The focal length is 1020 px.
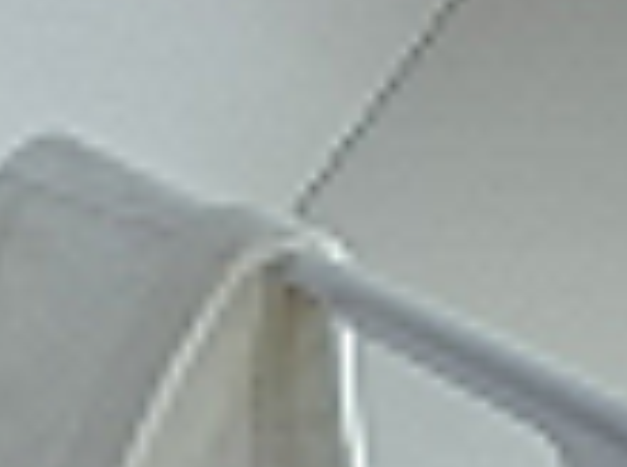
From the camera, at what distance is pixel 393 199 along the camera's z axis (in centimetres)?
50.8

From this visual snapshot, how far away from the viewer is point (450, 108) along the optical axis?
500mm

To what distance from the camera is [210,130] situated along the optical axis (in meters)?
0.49

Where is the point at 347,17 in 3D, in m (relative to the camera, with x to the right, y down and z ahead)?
(0.018, -0.098, 0.493)

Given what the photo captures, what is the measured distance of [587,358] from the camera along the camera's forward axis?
16.63 inches

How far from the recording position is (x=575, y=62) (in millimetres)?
465

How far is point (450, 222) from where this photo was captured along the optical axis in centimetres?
48.5

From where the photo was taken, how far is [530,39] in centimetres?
48.4

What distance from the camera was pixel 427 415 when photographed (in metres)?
0.47

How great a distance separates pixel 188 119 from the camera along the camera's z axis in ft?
1.57
